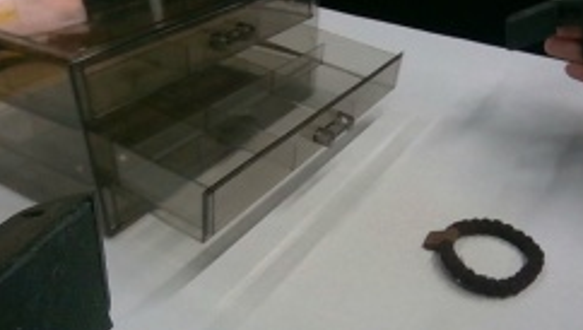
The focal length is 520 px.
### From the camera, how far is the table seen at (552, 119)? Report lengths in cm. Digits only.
44

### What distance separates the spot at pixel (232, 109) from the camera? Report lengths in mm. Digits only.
348

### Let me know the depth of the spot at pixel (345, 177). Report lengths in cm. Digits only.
36

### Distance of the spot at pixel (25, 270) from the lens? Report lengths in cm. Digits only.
7

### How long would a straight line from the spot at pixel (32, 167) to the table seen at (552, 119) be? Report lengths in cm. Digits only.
40

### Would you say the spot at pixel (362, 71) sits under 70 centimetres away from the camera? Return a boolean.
true

